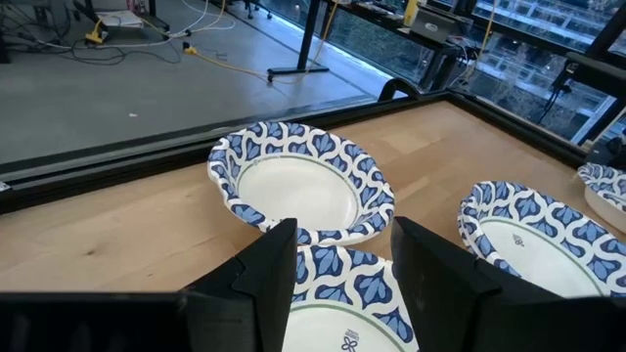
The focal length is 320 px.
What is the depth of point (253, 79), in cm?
266.5
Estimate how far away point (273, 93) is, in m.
2.55
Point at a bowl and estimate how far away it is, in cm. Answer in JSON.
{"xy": [290, 171], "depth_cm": 36.5}
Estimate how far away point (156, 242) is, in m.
0.26
